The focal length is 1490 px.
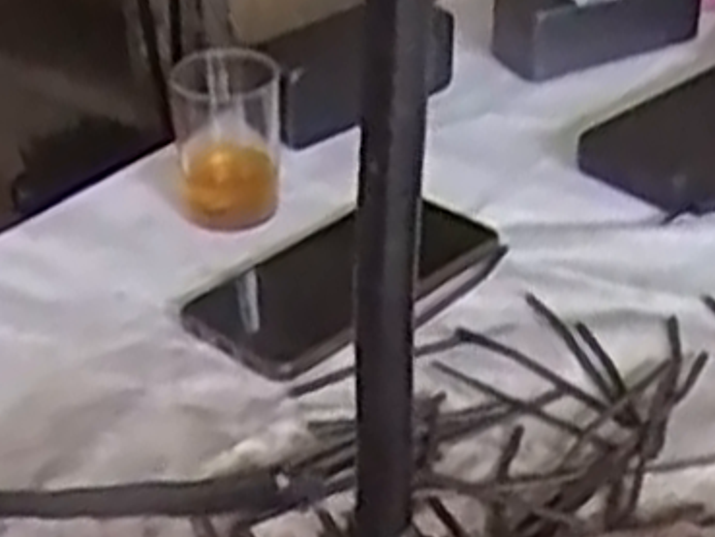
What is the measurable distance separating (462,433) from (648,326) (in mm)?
126

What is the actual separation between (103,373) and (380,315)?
46.2 centimetres

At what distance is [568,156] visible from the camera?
0.871 m

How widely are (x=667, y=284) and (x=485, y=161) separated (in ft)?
0.525

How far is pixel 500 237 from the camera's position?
31.39 inches

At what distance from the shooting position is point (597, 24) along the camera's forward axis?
98.7 centimetres

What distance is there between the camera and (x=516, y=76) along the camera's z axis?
98.8 centimetres

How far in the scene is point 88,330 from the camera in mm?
728

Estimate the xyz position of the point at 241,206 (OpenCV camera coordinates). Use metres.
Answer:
(-0.062, -0.033, 0.791)

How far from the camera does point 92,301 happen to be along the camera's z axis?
74.7 cm

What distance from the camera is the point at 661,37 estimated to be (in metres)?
1.015

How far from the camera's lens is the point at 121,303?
0.737 metres

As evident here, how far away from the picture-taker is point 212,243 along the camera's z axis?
0.769m

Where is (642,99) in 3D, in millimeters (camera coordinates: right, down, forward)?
(171, -101, 909)

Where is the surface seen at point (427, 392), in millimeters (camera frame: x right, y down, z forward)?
(31, 56, 670)
